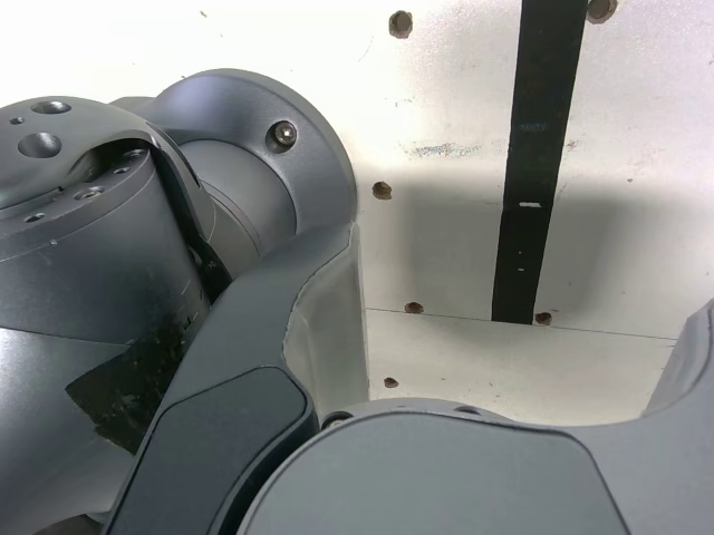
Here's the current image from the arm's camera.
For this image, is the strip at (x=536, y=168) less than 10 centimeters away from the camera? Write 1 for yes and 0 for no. 0
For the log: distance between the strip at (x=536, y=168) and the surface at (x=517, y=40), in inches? 1.9 inches
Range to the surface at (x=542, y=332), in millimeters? 221 millimeters
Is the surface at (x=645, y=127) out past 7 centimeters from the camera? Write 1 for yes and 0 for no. 1
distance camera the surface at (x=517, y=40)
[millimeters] 147 millimeters
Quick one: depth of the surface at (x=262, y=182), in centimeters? 16.9 centimeters
